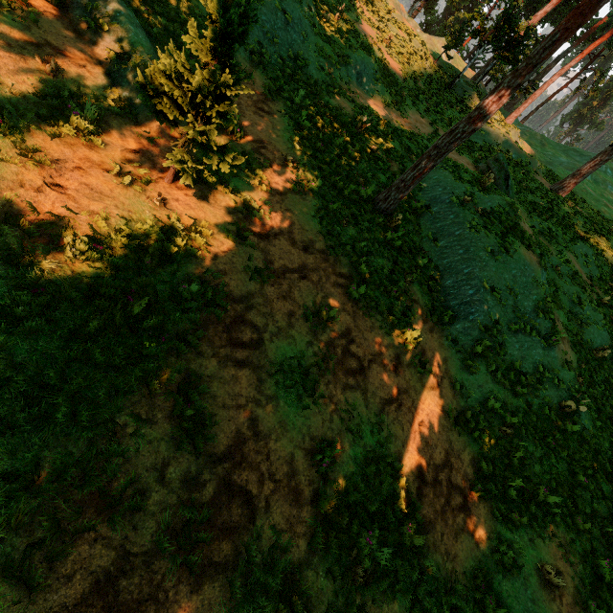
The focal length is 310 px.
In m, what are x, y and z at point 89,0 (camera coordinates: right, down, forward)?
(-5.07, -7.15, 7.16)

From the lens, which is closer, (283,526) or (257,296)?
(283,526)

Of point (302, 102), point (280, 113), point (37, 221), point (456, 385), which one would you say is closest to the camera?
point (37, 221)

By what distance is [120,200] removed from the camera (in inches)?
233

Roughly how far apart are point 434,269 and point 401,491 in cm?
831

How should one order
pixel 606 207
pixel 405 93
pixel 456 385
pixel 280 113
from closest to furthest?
pixel 456 385 < pixel 280 113 < pixel 405 93 < pixel 606 207

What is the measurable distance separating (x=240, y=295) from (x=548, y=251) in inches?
642

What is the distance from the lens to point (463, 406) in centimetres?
951

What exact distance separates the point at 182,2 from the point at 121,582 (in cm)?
1445

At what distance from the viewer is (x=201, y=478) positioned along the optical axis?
460 centimetres

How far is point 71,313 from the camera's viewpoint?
14.7 ft

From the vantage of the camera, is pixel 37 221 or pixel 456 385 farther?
pixel 456 385

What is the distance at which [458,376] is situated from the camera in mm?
10031

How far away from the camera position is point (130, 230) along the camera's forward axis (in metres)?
5.70

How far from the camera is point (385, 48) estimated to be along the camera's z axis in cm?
2206

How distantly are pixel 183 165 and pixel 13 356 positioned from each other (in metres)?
4.13

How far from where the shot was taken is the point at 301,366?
6727 millimetres

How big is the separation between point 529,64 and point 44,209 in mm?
11694

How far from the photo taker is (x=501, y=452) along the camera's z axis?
908cm

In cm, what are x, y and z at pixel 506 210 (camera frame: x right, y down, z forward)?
(907, -437, 1392)

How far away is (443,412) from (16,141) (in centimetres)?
1124

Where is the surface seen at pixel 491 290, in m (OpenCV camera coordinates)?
(6.90, -0.59, 11.41)

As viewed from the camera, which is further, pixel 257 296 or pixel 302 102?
pixel 302 102
